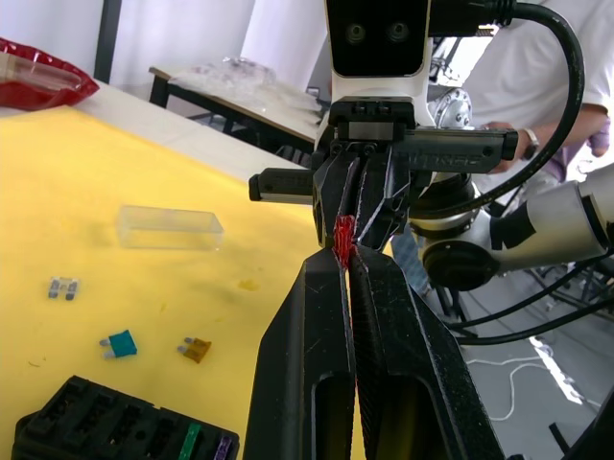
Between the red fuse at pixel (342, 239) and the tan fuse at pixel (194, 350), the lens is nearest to the red fuse.
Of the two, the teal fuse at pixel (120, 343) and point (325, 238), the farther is the teal fuse at pixel (120, 343).
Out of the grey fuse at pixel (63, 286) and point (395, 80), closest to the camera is point (395, 80).
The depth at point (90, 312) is 261 mm.
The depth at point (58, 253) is 300 mm.
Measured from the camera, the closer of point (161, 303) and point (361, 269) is point (361, 269).
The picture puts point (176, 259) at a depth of 346 mm.
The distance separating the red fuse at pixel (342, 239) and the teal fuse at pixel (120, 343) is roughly 209 mm.
